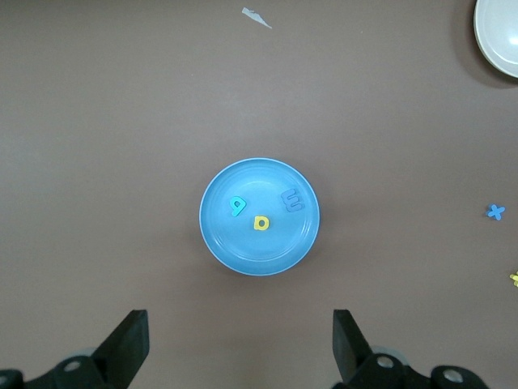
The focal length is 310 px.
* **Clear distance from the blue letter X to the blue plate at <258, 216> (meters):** 0.294 m
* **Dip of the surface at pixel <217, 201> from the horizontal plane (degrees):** 20°
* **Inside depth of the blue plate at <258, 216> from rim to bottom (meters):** 0.020 m
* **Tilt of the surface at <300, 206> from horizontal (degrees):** 13°
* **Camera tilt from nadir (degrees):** 7°
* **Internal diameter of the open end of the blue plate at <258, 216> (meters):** 0.186 m
